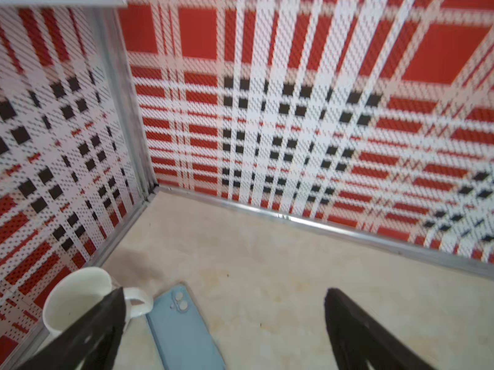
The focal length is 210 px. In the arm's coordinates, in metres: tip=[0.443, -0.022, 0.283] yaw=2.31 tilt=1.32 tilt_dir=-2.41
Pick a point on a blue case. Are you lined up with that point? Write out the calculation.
Blue case: pixel (182, 339)
Going straight down, the gripper lands: below the picture
Gap right in the picture ~ -0.056 m
Gap up in the picture ~ 0.058 m
Picture right, in the arm's axes = (cos(yaw), sin(yaw)) = (cos(2.31), sin(2.31)) = (-0.674, 0.739)
Picture up, in the arm's axes = (-sin(yaw), cos(yaw)) = (-0.739, -0.674)
Move = gap right * picture right + gap up * picture up = -0.056 * (-0.674, 0.739) + 0.058 * (-0.739, -0.674) = (-0.005, -0.080) m
New position = tip + move = (0.443, -0.022) + (-0.005, -0.080) = (0.438, -0.102) m
Length of the move = sqrt((-0.005)**2 + (-0.080)**2) = 0.080 m
Lined up (within 0.02 m)? 0.080 >= 0.02, so no
